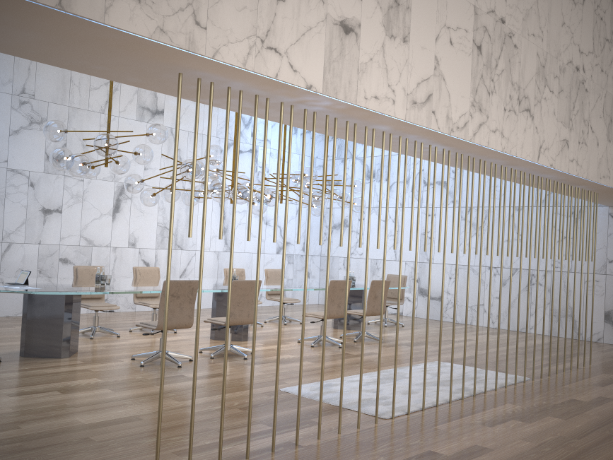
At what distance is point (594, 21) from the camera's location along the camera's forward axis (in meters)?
8.02

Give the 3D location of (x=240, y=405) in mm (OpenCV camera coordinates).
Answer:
(-588, 1572, 5594)

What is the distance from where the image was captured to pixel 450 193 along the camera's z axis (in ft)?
45.2

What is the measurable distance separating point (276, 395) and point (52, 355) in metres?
3.96

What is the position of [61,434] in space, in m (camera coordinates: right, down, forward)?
(-1.77, 1.48, 4.52)

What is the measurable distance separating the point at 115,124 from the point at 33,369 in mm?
6403

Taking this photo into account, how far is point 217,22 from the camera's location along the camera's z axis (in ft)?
11.9

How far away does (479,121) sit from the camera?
588cm

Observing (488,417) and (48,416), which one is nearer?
(48,416)

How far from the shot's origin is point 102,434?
457 cm

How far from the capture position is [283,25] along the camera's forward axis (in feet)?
13.1

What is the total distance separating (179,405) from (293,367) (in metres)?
2.25

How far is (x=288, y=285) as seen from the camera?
975 centimetres

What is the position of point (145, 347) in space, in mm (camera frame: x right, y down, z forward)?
(-2148, 1564, 8337)

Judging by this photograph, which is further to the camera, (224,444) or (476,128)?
(476,128)

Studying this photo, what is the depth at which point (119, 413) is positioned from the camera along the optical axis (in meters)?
5.13

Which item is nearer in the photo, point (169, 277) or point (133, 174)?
point (169, 277)

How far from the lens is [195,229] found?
526 inches

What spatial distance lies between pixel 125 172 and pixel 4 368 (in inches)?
123

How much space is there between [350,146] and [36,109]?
763cm

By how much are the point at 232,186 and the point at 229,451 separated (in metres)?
5.66

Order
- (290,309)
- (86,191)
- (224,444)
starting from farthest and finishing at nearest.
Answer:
1. (290,309)
2. (86,191)
3. (224,444)

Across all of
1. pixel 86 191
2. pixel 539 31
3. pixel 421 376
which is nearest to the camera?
pixel 539 31
